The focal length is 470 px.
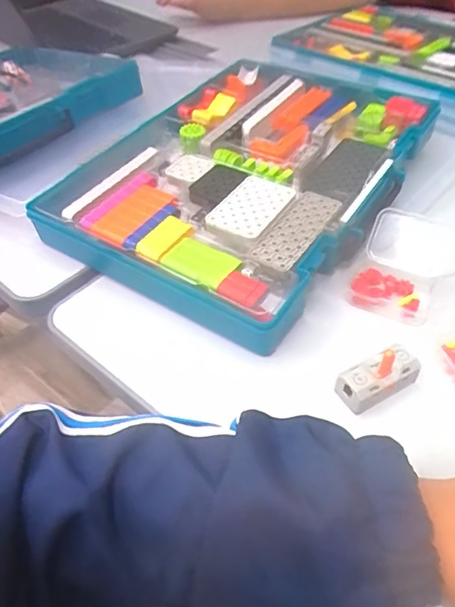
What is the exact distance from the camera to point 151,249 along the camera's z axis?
36.9 cm

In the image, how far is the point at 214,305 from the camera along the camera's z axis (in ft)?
1.14

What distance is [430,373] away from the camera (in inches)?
13.30

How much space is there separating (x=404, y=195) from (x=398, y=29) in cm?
42.3

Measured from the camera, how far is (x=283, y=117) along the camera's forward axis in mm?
516

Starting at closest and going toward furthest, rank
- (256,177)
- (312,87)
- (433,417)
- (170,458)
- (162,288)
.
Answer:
(170,458), (433,417), (162,288), (256,177), (312,87)

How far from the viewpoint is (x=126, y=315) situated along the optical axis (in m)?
0.43

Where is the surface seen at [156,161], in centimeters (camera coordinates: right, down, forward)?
(-7.1, -14.2, 47.4)

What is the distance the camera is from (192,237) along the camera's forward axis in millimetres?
389

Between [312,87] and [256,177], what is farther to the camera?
[312,87]

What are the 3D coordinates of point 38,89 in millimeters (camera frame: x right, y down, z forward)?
(-277, -313, 694)

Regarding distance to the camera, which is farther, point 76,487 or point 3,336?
point 3,336

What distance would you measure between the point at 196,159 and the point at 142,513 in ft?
1.10

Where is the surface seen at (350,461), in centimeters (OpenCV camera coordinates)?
(6.5, 8.3, 24.9)

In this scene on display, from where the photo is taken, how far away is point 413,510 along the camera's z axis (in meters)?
0.23

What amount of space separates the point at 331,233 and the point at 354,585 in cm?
25.4

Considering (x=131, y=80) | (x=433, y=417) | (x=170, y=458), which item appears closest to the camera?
(x=170, y=458)

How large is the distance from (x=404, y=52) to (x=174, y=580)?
70.5 cm

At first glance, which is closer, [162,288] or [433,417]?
[433,417]

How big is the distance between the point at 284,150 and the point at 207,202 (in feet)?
0.37

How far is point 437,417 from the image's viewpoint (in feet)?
1.05

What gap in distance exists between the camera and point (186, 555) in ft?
0.74

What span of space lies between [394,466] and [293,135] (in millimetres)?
346
